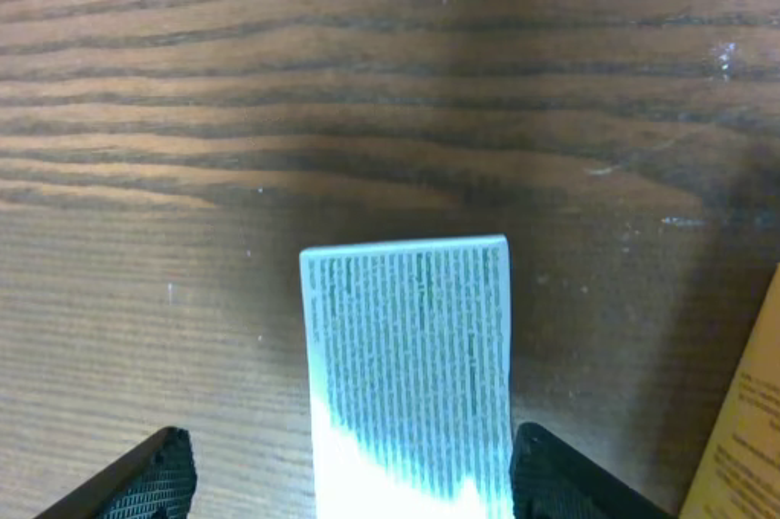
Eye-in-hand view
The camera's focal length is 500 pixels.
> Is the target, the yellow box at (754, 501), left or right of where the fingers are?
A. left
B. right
B
